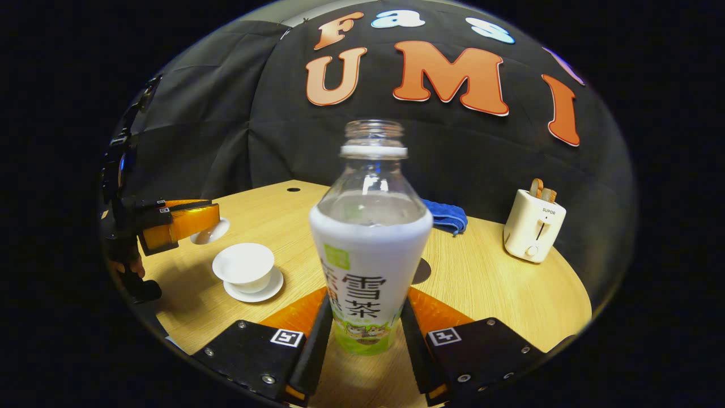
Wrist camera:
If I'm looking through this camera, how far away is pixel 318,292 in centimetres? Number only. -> 12.5
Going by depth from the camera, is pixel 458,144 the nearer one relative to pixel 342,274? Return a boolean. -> false
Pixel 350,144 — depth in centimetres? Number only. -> 7.5
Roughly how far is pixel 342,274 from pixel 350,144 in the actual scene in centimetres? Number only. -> 6.5
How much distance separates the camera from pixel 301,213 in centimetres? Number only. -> 42.3
